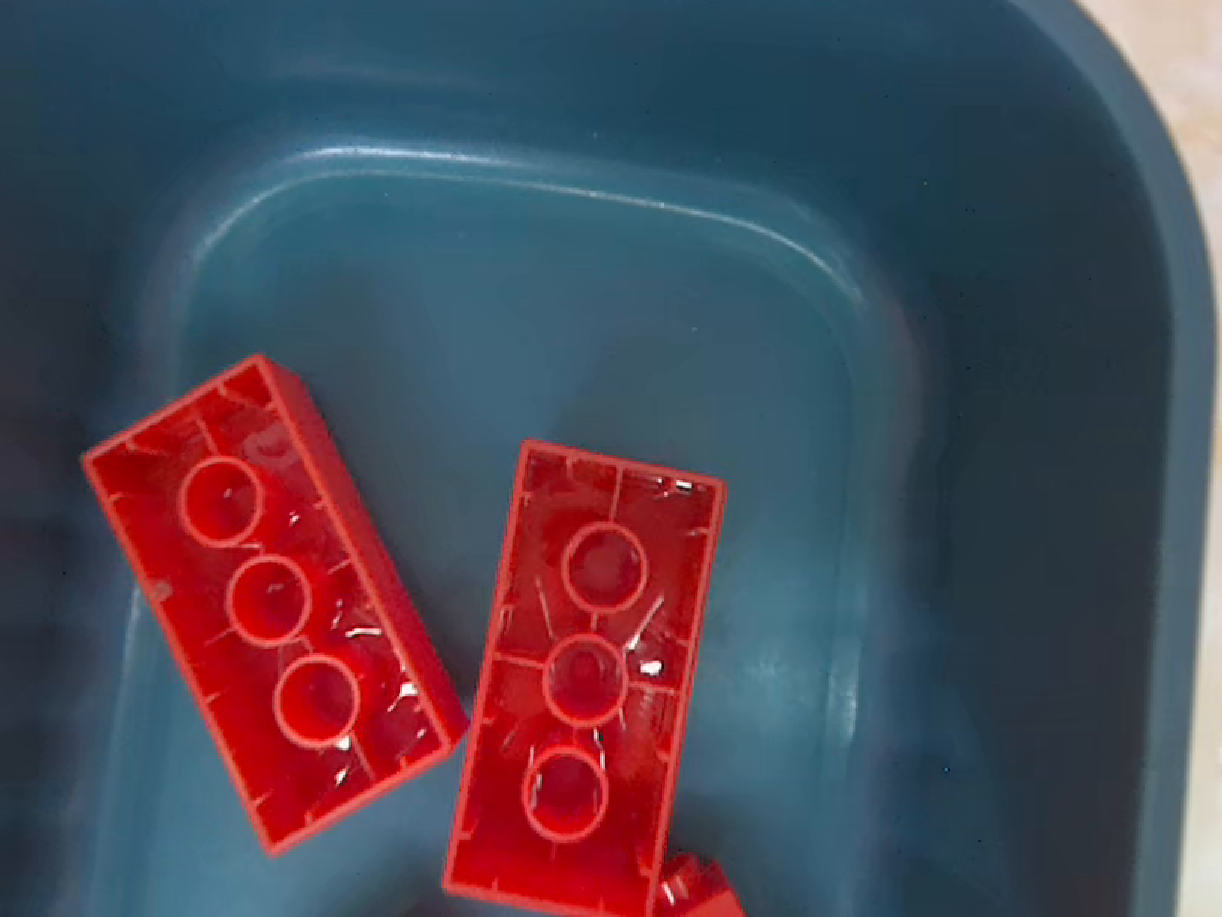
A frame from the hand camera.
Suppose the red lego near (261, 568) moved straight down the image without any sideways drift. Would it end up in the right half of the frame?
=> no
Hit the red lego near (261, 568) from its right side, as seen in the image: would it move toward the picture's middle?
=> no
